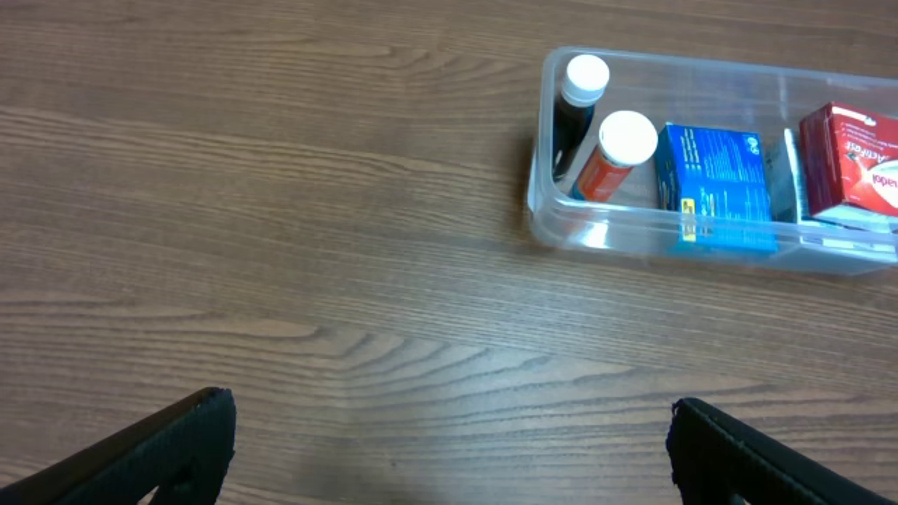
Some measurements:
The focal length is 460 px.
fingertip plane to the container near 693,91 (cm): 31.1
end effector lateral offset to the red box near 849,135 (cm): right 30.1
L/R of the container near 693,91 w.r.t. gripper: right
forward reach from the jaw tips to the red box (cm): 27.6
